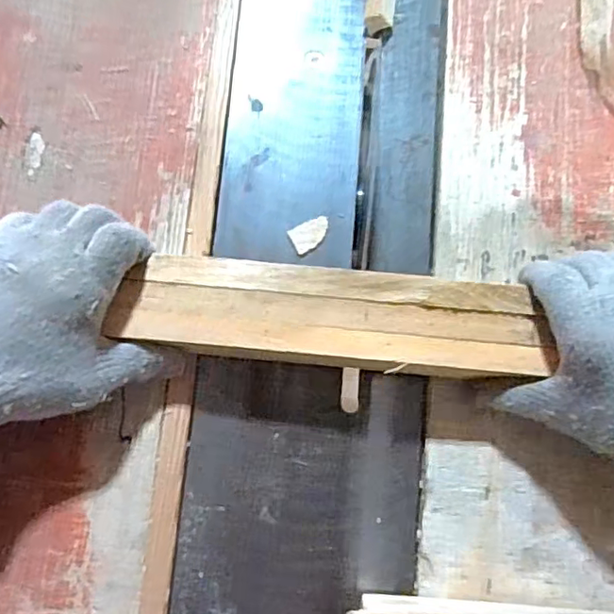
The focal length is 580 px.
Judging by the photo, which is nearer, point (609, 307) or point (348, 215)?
point (609, 307)

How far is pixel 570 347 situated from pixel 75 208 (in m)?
0.295

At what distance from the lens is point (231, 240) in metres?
0.402

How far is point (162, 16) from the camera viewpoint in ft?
1.447

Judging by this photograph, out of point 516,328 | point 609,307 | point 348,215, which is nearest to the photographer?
point 609,307

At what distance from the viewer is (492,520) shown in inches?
14.30

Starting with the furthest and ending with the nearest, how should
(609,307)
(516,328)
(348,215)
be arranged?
(348,215), (516,328), (609,307)

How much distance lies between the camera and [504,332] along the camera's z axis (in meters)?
0.348

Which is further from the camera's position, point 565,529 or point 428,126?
point 428,126

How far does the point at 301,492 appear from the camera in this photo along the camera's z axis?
0.366 m

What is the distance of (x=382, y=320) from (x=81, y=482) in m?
0.214

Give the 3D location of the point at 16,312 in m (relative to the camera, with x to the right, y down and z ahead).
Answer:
(-0.156, 0.003, 0.307)

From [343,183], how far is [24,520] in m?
0.306

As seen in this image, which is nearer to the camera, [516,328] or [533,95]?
[516,328]

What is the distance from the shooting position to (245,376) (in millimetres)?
375

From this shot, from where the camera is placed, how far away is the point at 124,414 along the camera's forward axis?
0.367 meters

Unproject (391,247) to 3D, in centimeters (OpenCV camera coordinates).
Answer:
(5.9, -4.1, 40.7)

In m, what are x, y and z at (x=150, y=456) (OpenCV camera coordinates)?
(-0.100, 0.096, 0.363)

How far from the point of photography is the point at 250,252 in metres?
0.401

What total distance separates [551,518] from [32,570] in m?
0.327

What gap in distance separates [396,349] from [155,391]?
158 millimetres

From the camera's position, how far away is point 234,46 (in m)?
0.437

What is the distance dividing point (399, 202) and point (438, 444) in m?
0.170
